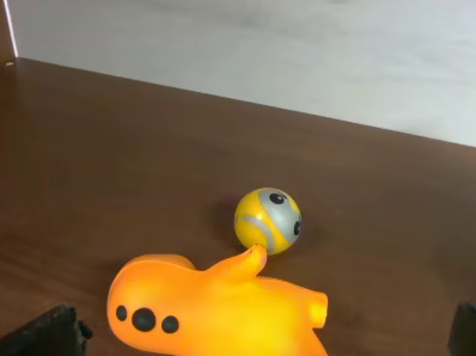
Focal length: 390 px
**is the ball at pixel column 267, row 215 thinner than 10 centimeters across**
yes

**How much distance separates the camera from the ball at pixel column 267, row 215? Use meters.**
0.31 meters

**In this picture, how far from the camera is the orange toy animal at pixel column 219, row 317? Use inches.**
8 inches

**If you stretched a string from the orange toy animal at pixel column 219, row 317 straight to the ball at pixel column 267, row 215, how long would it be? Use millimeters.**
107 millimeters

